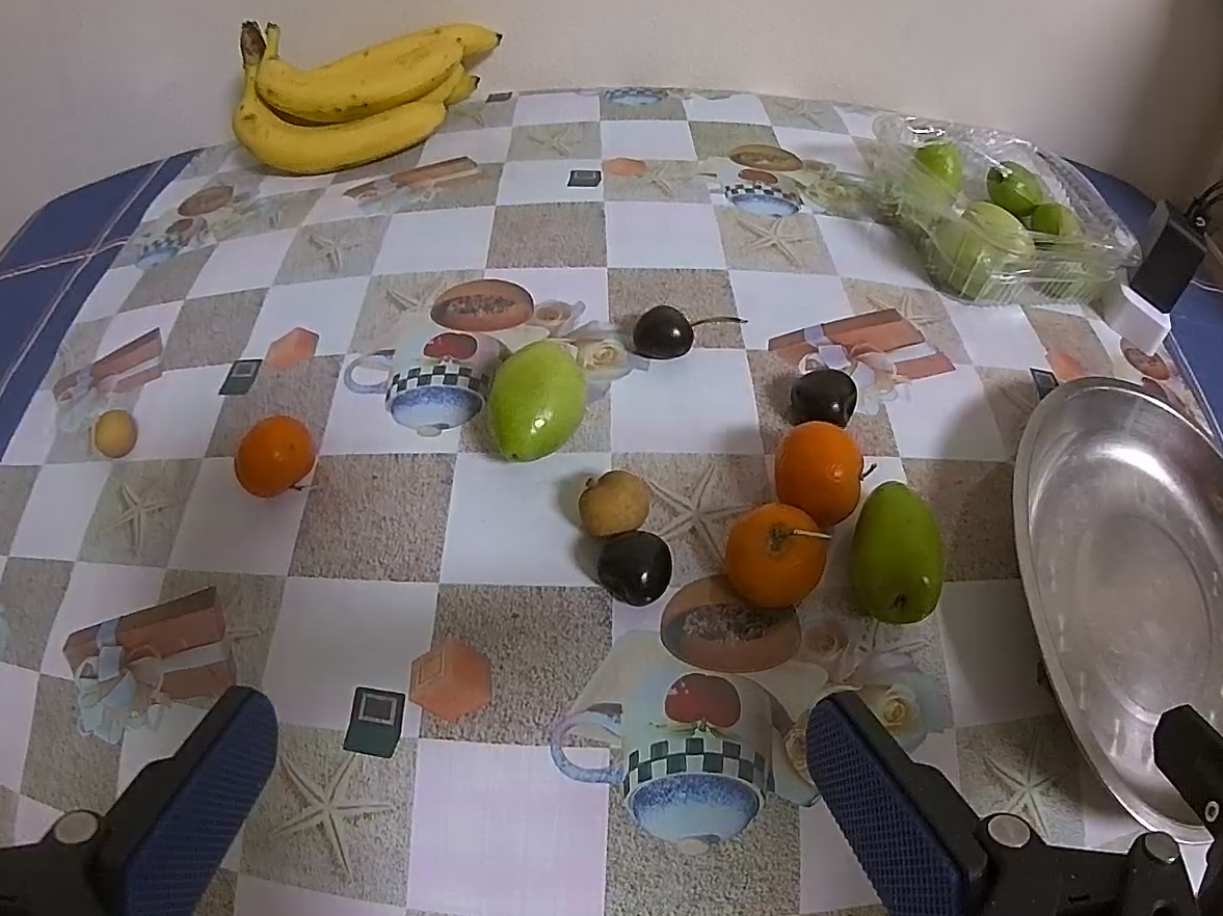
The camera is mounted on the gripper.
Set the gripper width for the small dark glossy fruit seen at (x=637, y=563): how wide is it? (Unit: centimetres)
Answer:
About 2.7 cm.
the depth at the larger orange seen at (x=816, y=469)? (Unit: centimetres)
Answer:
About 21.8 cm.
